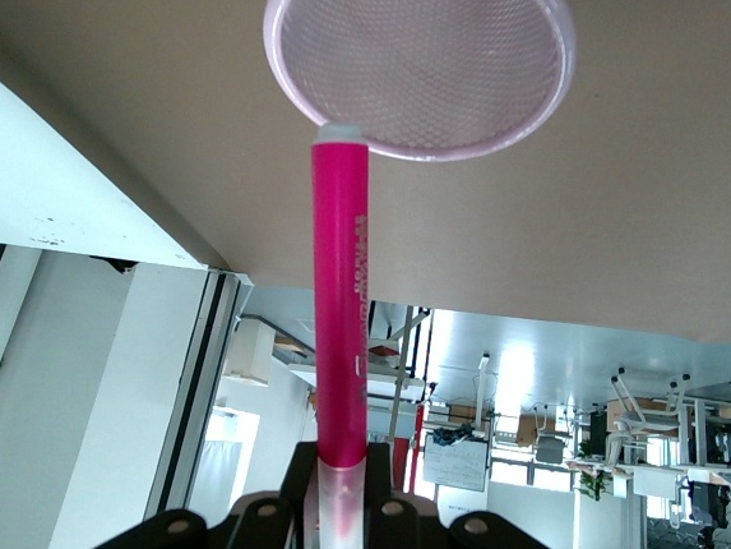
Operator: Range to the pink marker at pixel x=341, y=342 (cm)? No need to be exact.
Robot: Somewhere near 13 cm.
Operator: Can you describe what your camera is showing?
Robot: My gripper is holding a bright pink marker near a pale mesh-patterned container on a brownish surface, with a cluttered room appearing upside down in the background.
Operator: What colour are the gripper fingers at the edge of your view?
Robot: Black
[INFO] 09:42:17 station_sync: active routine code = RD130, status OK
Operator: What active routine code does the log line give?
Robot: The active routine code is RD130.
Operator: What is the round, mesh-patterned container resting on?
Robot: A plain brownish surface
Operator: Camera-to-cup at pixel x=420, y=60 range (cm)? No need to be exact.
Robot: It's about 18 cm away.
